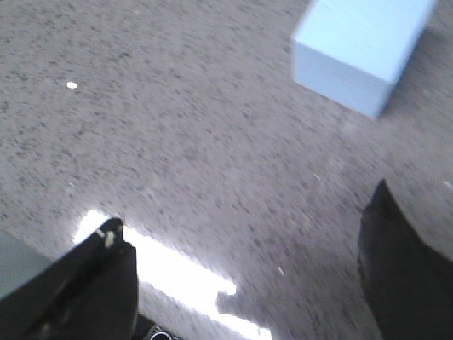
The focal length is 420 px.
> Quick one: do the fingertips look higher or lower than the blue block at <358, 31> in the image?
lower
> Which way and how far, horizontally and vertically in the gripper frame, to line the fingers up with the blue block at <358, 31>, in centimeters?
6.7 cm right, 3.9 cm up
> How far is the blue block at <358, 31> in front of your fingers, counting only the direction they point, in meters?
0.150 m
